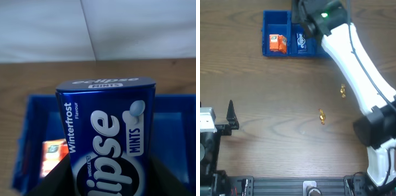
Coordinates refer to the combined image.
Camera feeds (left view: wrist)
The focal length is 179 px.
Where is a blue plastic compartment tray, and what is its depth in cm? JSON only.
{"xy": [31, 130], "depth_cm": 31.0}
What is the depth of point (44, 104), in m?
0.34
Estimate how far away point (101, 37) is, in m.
0.32
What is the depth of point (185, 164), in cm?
34.0
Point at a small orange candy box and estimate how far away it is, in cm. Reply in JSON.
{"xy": [53, 154], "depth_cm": 32.7}
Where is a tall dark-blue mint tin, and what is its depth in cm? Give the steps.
Location: (104, 128)
Opposite edges: (65, 136), (149, 136)
Apparent span = 149 − 65 = 84 px
True span ≈ 3.0 cm
Depth = focal length × true span / apparent span = 179 × 3.0 / 84 = 6.4 cm
